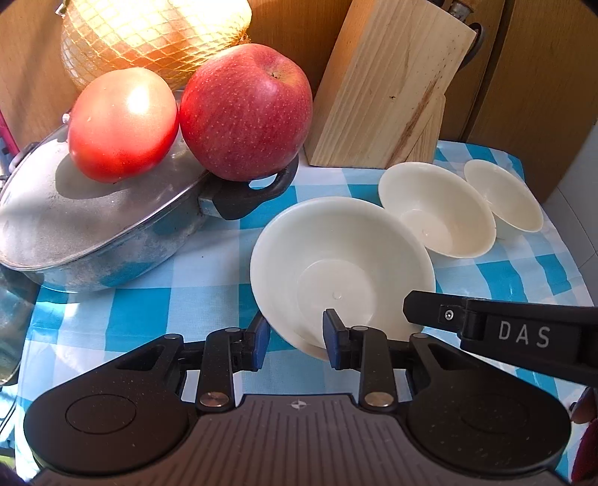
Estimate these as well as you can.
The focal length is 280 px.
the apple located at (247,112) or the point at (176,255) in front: The apple located at (247,112).
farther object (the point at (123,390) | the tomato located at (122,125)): The tomato located at (122,125).
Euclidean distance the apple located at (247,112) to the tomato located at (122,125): 0.06 m.
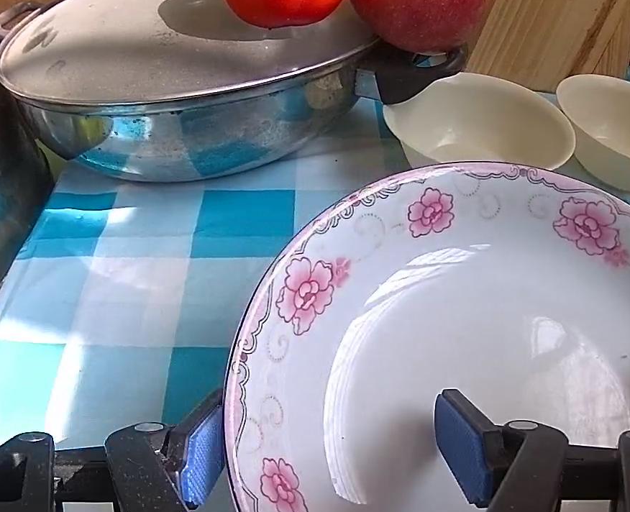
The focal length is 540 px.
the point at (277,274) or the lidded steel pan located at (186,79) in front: The point at (277,274).
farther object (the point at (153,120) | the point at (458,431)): The point at (153,120).
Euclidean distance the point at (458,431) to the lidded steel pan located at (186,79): 0.20 m.
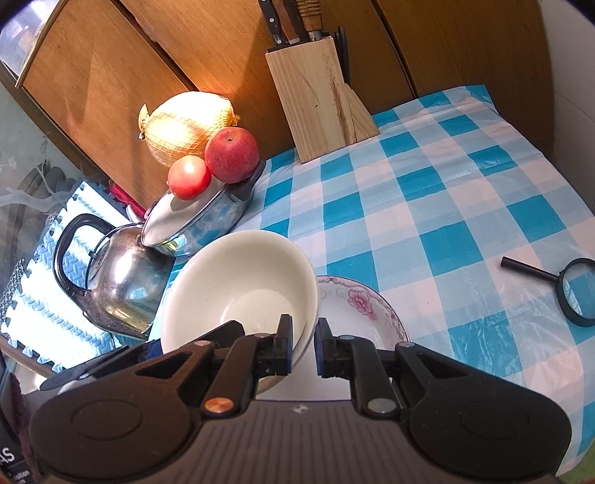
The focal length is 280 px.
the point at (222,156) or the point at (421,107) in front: The point at (222,156).
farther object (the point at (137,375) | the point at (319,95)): The point at (319,95).
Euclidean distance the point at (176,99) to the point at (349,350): 0.48 m.
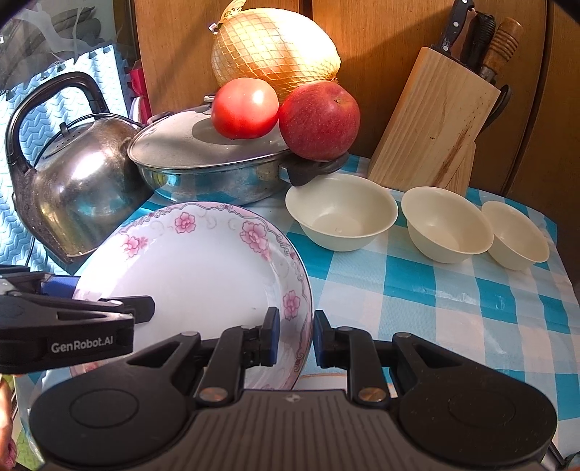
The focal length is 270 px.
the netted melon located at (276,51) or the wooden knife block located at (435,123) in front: The netted melon.
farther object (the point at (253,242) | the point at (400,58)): The point at (400,58).
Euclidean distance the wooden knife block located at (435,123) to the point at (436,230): 0.14 m.
